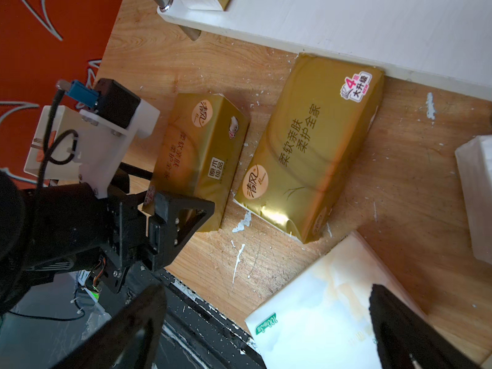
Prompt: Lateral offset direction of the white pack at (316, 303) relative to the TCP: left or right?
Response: Right.

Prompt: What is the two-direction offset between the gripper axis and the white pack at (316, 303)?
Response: 38 millimetres to the right, 77 millimetres down.

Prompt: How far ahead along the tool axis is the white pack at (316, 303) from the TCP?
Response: 50 millimetres.

